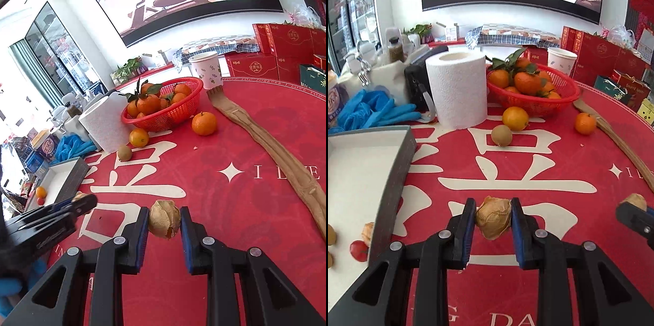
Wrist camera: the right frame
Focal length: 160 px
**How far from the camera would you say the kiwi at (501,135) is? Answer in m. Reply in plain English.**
The kiwi at (501,135) has a depth from the camera of 0.198 m.

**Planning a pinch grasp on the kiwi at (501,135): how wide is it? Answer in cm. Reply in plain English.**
The width across the kiwi at (501,135) works out to 2.7 cm.

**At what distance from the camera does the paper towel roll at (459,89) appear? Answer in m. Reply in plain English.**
The camera sees the paper towel roll at (459,89) at a depth of 0.185 m.

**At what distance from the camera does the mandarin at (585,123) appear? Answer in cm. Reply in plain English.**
Looking through the camera, the mandarin at (585,123) is about 21.3 cm away.

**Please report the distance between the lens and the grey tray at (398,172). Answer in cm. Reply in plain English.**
The estimated depth of the grey tray at (398,172) from the camera is 15.6 cm.

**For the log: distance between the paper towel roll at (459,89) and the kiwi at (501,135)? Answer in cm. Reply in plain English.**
The vector from the paper towel roll at (459,89) to the kiwi at (501,135) has a length of 7.8 cm.

